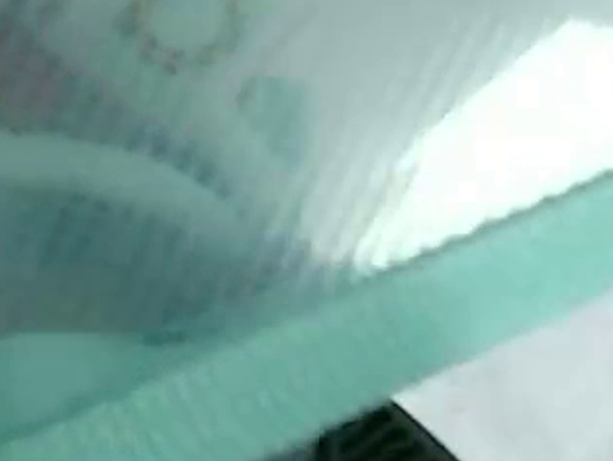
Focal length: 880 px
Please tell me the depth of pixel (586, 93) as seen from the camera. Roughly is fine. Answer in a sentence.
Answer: Pixel (586, 93) lies at roughly 13 centimeters from the camera.
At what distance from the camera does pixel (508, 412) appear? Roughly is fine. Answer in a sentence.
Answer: The camera sees pixel (508, 412) at a depth of 14 centimeters.
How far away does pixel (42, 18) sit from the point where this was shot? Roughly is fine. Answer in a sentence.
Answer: Pixel (42, 18) has a depth from the camera of 11 centimeters.
